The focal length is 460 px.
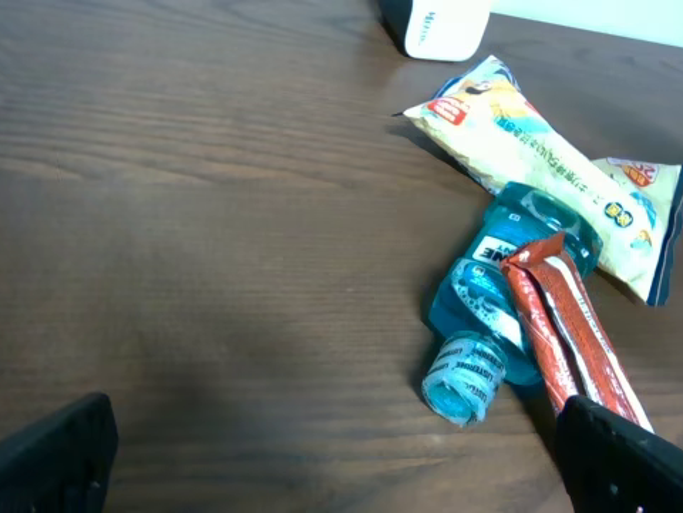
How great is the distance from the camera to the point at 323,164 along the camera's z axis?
32.9cm

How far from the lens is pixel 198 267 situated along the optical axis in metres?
0.249

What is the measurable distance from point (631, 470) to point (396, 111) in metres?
0.359

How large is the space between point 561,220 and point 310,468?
0.213m

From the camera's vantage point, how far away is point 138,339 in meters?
0.215

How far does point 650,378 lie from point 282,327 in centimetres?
22.8

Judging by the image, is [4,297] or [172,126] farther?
[172,126]

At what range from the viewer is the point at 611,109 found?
0.509m

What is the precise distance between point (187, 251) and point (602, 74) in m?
0.554

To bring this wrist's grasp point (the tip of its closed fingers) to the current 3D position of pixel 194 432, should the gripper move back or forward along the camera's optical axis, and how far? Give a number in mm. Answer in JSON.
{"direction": "forward", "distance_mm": 102}

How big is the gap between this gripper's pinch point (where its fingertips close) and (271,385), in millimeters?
131

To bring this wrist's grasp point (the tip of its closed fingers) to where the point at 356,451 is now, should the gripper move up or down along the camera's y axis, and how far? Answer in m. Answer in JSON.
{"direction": "down", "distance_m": 0.055}

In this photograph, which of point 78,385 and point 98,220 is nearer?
point 78,385

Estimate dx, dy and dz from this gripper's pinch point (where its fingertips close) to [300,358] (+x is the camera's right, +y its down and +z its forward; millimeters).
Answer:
(-17, 17, 136)

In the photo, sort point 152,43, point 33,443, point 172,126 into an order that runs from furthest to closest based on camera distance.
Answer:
point 152,43 > point 172,126 > point 33,443

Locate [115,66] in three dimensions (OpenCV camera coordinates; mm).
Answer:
(-168, -141, 338)

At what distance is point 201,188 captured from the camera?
285 millimetres

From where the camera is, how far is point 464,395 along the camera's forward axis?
21.2 cm

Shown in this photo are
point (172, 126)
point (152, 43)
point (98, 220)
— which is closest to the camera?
point (98, 220)

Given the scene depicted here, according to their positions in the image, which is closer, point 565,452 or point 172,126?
point 565,452

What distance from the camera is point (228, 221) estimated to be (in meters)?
0.274

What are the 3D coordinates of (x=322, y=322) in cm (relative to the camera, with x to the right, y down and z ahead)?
(-1.0, 3.5, 24.8)

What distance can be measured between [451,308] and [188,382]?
5.32 inches

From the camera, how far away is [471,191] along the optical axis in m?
0.352

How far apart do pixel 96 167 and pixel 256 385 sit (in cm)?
16.7

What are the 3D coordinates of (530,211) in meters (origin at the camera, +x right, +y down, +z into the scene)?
(0.119, -0.028, 0.294)

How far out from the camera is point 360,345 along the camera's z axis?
0.245m
